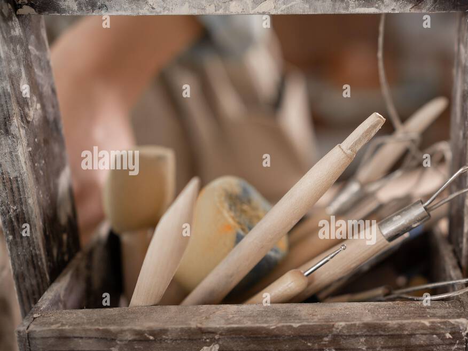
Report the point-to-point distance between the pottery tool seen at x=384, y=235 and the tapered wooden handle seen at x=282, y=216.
Approximately 46mm

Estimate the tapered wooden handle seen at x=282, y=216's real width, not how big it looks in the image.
Approximately 12mm

